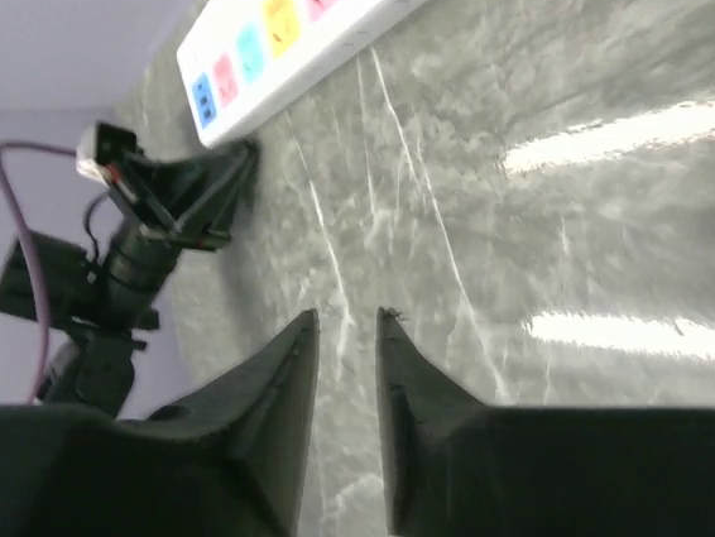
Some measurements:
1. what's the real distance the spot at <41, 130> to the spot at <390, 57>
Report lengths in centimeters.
about 63.6 centimeters
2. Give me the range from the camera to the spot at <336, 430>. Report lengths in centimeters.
about 41.1 centimeters
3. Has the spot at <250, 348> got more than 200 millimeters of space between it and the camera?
yep
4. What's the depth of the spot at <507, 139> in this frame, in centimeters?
about 21.4 centimeters
